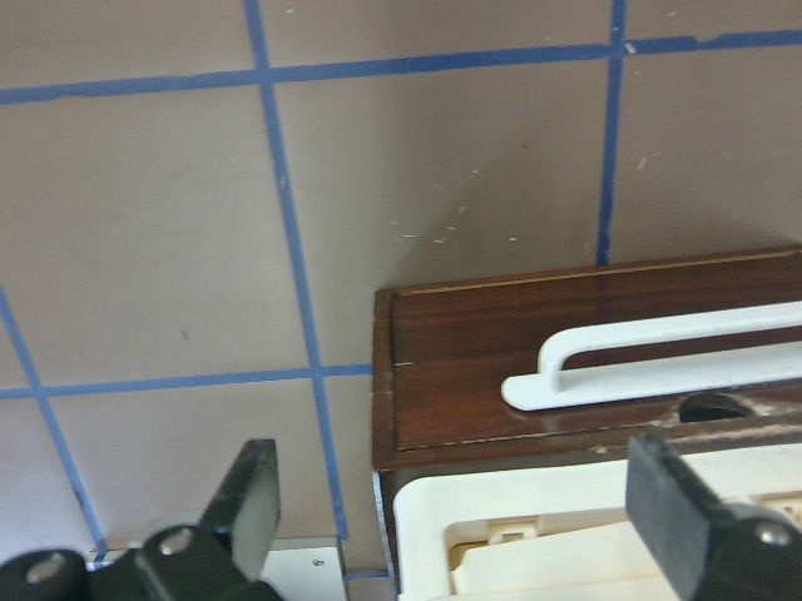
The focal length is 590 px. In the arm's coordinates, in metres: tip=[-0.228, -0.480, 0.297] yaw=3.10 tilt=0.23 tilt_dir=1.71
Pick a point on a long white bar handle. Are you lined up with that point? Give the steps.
Long white bar handle: at (549, 388)
Where the gripper would land: (417, 180)
Error right in the image ≈ 0.063 m
Error up in the image ≈ -0.072 m
Image right, in the arm's axes = (cos(yaw), sin(yaw)) = (cos(3.10), sin(3.10)) = (-0.999, 0.042)
Image up, in the arm's axes = (-sin(yaw), cos(yaw)) = (-0.042, -0.999)
Move = error right · image right + error up · image up = 0.063 · (-0.999, 0.042) + (-0.072) · (-0.042, -0.999) = (-0.060, 0.075) m
Target = tip + move = (-0.228, -0.480) + (-0.060, 0.075) = (-0.288, -0.405) m
Length of the move = √((-0.060)² + 0.075²) = 0.096 m
Lined up (within 0.02 m)? 0.096 ≥ 0.02, so no
